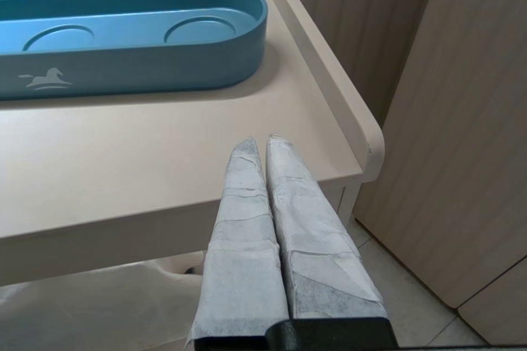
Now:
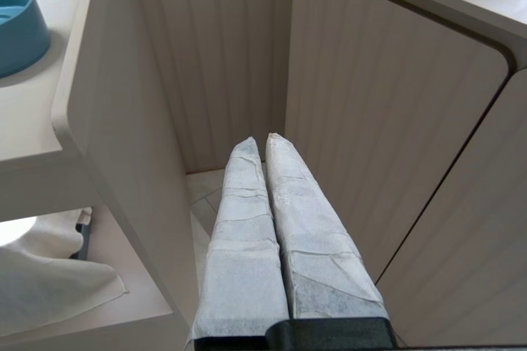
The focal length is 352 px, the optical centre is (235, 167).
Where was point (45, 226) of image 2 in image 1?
hidden
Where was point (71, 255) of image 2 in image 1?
[188, 269]
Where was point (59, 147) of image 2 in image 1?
[359, 170]
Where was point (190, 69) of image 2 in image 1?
hidden
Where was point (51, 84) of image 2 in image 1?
[296, 95]
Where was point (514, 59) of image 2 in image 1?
out of view
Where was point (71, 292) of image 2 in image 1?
[191, 308]
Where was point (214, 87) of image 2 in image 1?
hidden
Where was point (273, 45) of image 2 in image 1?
[361, 50]
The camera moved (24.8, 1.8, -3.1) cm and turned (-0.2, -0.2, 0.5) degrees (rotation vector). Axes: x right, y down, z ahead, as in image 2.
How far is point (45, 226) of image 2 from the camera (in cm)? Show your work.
In image 1: hidden, so can't triangulate
Depth: about 64.9 cm
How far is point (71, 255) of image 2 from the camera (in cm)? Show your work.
In image 1: (188, 269)
Lens distortion: small
Without the rotation = (188, 269) rotated by (0.2, 0.2, -0.5) degrees = (190, 268)
Disparity in x = 190 - 71 = 119 px
Pixels from centre = 190 - 235 = -45 px
Depth = (focal length * move right - pixels from centre * move ahead) / disparity = (352 * 24.8 - (-45) * (-3.1)) / 119 = (8729.6 - 139.5) / 119 = 8590.1 / 119 = 72.2 cm
